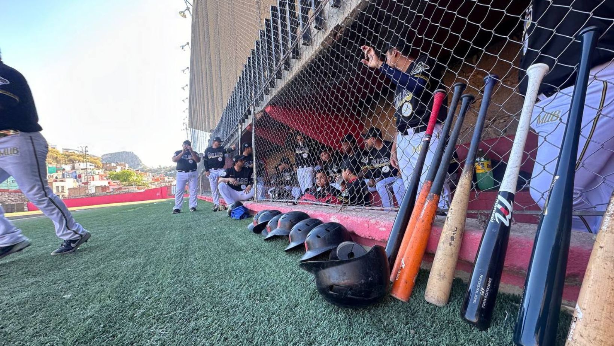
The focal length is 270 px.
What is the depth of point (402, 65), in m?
1.697
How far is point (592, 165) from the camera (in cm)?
97.1
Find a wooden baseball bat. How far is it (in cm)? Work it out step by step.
Position in the image: (457, 214)
Edges: (435, 304), (492, 75)
Size in pixels = sqrt((492 - 435)^2 + (304 - 75)^2) = 236 px
Physical size ≈ 80.8 cm
Distance = focal length * physical size / size in pixels = 270 * 80.8 / 236 = 92.4 cm
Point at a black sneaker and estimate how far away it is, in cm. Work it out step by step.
Position in the image: (71, 245)
Edges: (51, 255), (91, 234)
Size in pixels = sqrt((91 - 51)^2 + (255 - 234)^2) = 45 px
Physical size ≈ 34.4 cm
Distance = focal length * physical size / size in pixels = 270 * 34.4 / 45 = 206.4 cm
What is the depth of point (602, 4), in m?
0.920
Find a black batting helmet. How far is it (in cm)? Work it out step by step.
Position in the image: (352, 278)
Edges: (315, 281), (389, 275)
Size in pixels = sqrt((389 - 315)^2 + (281 - 275)^2) = 74 px
Physical size ≈ 24.7 cm
Distance = focal length * physical size / size in pixels = 270 * 24.7 / 74 = 90.1 cm
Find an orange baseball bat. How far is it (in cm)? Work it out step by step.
Position in the image: (426, 215)
Edges: (397, 299), (467, 94)
Size in pixels = sqrt((467 - 397)^2 + (299 - 94)^2) = 217 px
Physical size ≈ 80.6 cm
Distance = focal length * physical size / size in pixels = 270 * 80.6 / 217 = 100.3 cm
